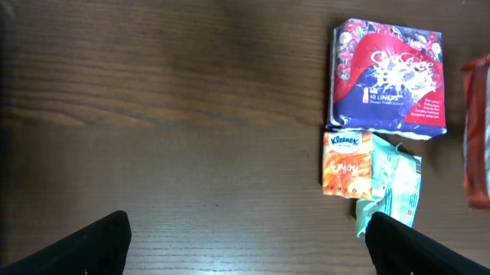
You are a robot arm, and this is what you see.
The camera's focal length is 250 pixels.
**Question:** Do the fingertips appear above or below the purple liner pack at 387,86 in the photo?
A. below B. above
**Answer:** A

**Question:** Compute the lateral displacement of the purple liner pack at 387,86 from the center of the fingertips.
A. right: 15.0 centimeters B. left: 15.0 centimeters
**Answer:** A

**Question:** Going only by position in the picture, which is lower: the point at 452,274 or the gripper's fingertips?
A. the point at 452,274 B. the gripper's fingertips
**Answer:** A

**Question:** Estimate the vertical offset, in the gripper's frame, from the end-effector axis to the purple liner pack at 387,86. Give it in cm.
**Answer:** up: 0.6 centimeters

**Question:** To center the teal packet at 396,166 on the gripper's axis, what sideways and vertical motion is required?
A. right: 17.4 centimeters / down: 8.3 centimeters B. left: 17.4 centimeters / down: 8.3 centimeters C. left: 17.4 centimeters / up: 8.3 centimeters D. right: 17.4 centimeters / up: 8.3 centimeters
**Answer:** A

